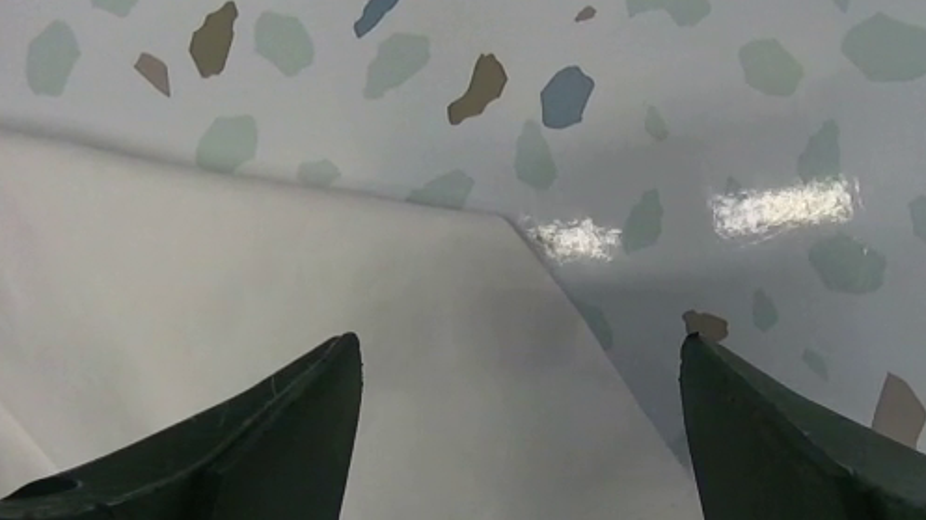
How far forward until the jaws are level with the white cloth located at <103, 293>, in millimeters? 43
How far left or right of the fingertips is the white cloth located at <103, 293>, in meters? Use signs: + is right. -0.117
